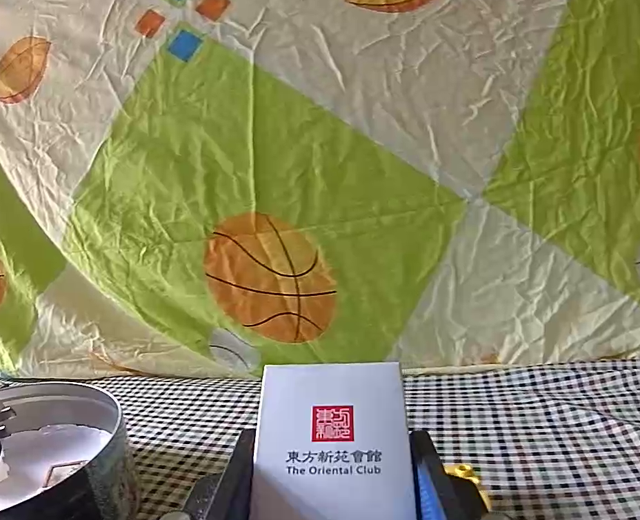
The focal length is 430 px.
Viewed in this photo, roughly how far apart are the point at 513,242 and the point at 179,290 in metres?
0.404

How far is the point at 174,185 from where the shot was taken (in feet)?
1.604

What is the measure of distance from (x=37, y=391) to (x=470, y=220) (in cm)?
51.0

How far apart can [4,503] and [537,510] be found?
1.367 ft

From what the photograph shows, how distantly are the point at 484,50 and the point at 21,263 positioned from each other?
704 millimetres

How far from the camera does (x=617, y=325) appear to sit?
16.90 inches

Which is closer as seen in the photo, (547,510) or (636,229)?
(547,510)

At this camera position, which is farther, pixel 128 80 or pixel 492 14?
pixel 128 80

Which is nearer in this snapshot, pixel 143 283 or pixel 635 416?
pixel 635 416

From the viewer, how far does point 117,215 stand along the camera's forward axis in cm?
50.4

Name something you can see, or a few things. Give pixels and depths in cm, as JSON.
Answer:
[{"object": "checked bench", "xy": [638, 478], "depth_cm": 22.3}, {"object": "grey card box", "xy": [334, 506], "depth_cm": 8.5}]

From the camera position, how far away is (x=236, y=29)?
46.3cm

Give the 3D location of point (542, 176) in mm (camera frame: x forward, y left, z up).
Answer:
(438, -254, 106)

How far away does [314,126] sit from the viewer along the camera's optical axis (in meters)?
0.465

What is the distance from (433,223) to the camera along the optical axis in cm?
46.3

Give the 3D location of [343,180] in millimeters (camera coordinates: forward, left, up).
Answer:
(469, -25, 90)

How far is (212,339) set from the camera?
1.740ft

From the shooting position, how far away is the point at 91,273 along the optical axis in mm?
530
